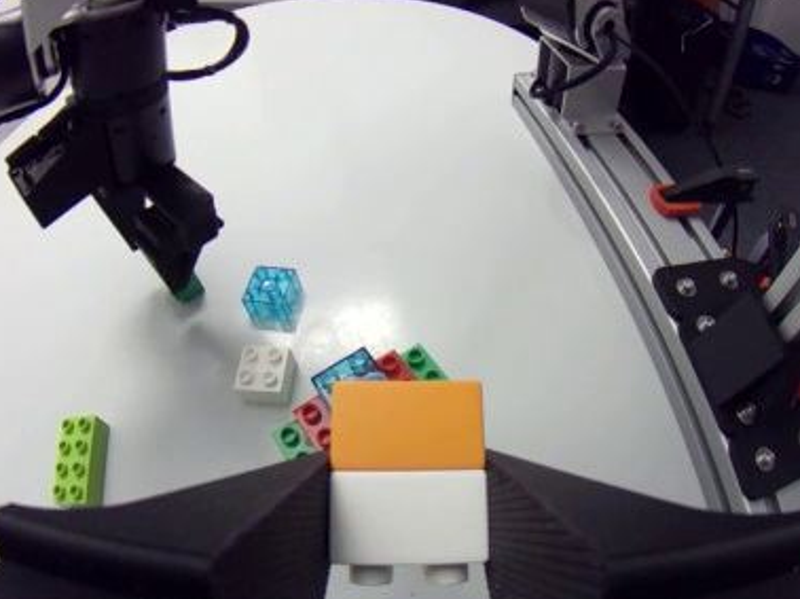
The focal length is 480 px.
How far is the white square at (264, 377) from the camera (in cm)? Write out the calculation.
True span ≈ 3.6 cm
Endpoints: (260, 403), (270, 345)
Span in pixels = √((270 − 260)² + (403 − 345)²) = 59 px
Distance = focal length × true span ÷ span in pixels = 480 × 3.6 ÷ 59 = 29.3 cm
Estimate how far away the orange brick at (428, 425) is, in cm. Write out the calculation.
True span ≈ 3.0 cm
Endpoints: (333, 425), (481, 425)
Span in pixels = 481 − 333 = 148 px
Distance = focal length × true span ÷ span in pixels = 480 × 3.0 ÷ 148 = 9.7 cm
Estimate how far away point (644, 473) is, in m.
0.253
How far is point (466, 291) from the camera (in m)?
0.331
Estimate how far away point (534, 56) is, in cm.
53.3
